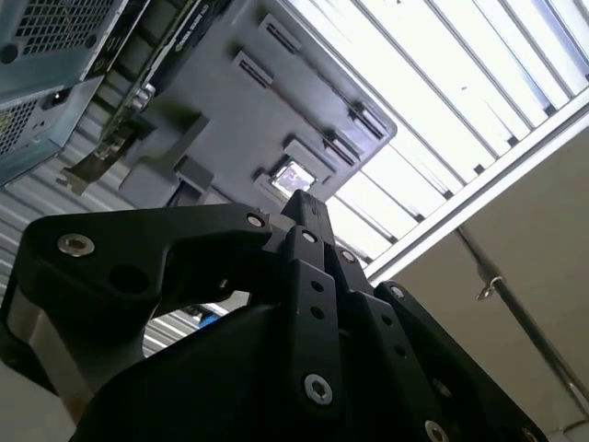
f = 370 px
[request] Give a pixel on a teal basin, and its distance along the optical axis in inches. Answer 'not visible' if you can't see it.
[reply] not visible
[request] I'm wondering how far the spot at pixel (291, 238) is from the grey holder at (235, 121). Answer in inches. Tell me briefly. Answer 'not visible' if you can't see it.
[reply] Straight line: 10.1 inches.
